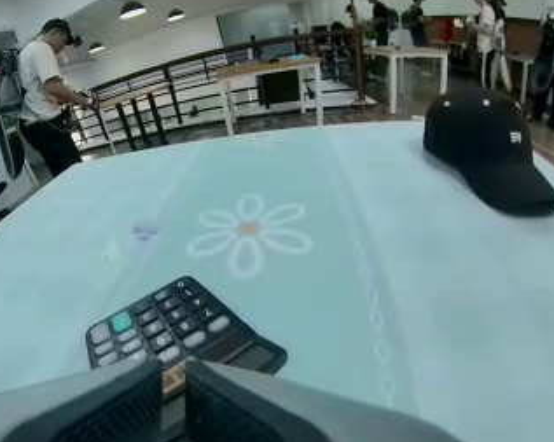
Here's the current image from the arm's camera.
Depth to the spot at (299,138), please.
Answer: 0.579 metres
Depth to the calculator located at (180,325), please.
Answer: 0.188 metres
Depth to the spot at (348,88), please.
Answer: 3.945 metres
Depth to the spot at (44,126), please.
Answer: 1.091 metres
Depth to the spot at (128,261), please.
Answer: 0.281 metres
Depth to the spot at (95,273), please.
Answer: 0.261 metres
